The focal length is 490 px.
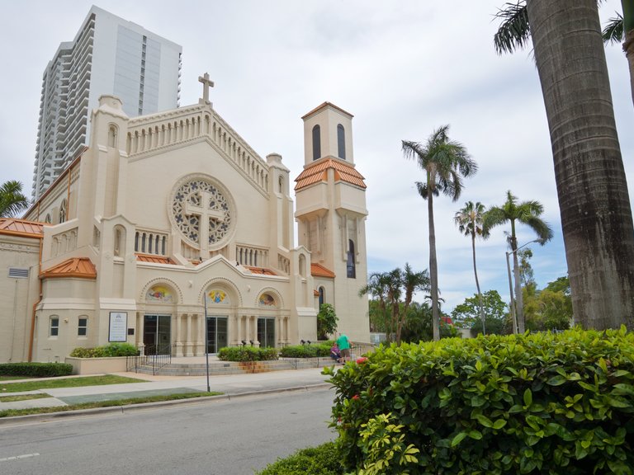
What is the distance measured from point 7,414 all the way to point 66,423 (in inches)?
59.9

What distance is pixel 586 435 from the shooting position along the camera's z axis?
3.23 m

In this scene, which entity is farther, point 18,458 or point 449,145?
point 449,145

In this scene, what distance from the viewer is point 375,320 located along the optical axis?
2461 inches

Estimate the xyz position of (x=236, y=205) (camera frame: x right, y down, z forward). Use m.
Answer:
(-5.90, -2.32, 35.38)

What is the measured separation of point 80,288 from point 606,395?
2731cm

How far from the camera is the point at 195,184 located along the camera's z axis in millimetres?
33837

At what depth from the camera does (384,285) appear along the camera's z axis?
3609cm

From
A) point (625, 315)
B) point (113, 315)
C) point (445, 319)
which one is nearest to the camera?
point (625, 315)

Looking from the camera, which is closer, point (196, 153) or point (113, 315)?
point (113, 315)

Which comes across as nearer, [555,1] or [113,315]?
[555,1]

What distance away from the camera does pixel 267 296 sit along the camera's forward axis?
112 ft

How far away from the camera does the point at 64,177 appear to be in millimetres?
33244

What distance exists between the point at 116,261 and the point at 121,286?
1.46 m

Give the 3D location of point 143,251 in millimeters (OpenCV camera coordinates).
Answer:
(-10895, 905, 30176)

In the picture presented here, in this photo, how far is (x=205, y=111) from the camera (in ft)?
115

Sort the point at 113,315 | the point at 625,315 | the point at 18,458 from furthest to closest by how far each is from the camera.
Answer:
the point at 113,315 > the point at 18,458 > the point at 625,315

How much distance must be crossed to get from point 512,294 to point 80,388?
2964cm

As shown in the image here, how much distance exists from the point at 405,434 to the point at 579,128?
4244 mm

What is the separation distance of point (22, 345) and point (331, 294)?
21.8m

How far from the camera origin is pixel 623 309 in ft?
18.1

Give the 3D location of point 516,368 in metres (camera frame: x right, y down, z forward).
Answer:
(1.51, 0.99, 3.74)

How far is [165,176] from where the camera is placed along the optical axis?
105ft
